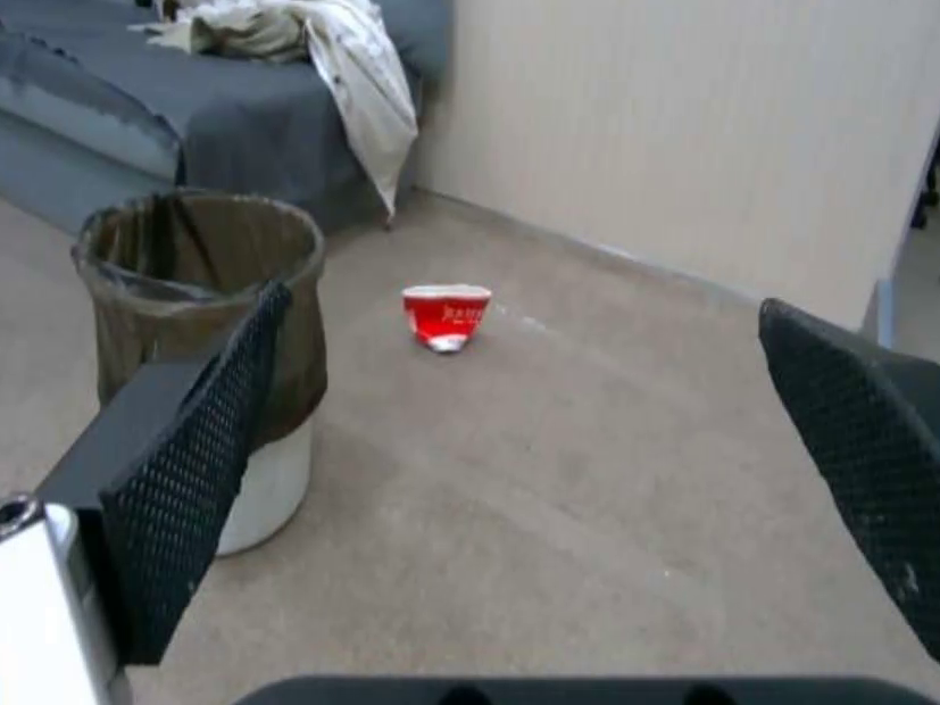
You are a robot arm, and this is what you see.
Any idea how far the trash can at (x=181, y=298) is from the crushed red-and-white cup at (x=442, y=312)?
527 mm
